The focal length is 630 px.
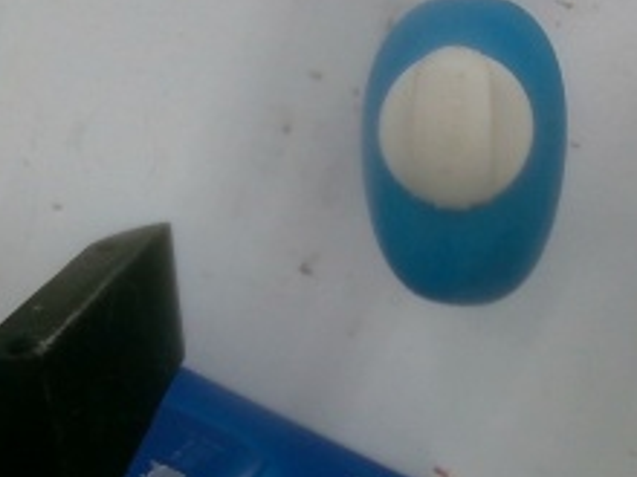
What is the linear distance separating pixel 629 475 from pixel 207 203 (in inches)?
10.49

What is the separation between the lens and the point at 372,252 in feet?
1.091

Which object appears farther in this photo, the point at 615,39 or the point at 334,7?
the point at 334,7

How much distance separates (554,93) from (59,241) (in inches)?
12.57

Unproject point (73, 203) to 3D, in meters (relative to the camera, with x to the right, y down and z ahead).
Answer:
(-0.142, -0.020, 0.377)

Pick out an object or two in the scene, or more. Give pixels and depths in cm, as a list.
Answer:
- bottle (464, 148): 12.6 cm

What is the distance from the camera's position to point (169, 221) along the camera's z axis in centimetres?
36.1

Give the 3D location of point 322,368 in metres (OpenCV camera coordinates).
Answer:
(0.003, 0.072, 0.349)

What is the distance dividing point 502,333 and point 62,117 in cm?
27.5

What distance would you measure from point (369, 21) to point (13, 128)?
21.9 centimetres

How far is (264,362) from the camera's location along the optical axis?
358mm

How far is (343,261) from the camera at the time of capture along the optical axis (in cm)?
33.7

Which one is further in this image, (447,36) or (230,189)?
(230,189)

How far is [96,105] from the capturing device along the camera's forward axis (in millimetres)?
364

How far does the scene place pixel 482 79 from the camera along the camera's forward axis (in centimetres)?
12.1

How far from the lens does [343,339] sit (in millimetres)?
344

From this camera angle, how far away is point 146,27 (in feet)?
1.144

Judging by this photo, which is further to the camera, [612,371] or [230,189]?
[230,189]
